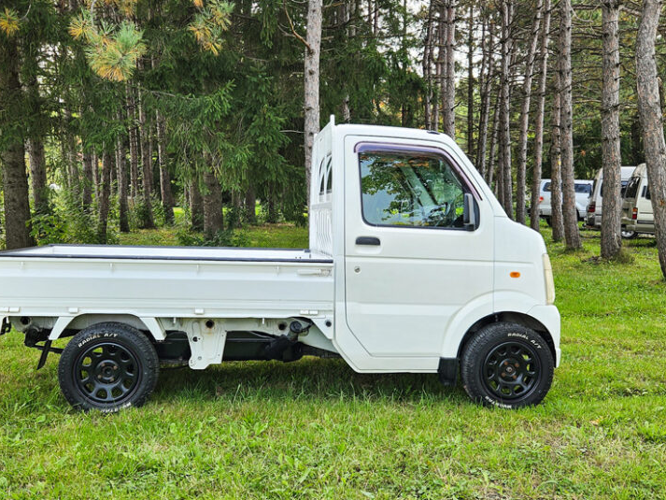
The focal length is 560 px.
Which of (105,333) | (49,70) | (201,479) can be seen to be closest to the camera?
(201,479)

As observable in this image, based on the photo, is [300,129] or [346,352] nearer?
[346,352]

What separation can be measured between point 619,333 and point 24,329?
281 inches

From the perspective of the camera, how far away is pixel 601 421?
455 cm

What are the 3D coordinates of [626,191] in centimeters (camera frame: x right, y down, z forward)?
(1028, -207, 2032)

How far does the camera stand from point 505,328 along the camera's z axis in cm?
478

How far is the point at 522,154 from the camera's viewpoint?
18.9 metres

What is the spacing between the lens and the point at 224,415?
4.50 m

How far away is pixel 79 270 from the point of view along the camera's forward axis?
4354 mm

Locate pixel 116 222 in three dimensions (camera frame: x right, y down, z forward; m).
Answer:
(-7.84, -0.98, 20.07)

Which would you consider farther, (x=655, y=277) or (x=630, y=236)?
(x=630, y=236)

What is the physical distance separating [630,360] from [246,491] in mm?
4869

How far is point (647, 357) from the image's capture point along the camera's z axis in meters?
6.54

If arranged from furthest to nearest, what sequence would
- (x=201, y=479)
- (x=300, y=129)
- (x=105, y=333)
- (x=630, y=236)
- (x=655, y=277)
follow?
(x=630, y=236) > (x=300, y=129) > (x=655, y=277) > (x=105, y=333) > (x=201, y=479)

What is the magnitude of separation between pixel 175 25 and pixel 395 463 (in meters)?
11.4

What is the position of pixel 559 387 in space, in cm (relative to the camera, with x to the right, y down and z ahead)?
(216, 131, 549)

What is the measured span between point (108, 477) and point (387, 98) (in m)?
13.9

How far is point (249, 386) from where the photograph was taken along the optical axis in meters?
5.27

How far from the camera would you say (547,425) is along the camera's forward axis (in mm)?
4488

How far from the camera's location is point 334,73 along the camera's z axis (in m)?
13.2

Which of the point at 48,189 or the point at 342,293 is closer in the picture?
the point at 342,293

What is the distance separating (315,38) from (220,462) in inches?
312

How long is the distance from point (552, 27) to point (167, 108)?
1747 centimetres
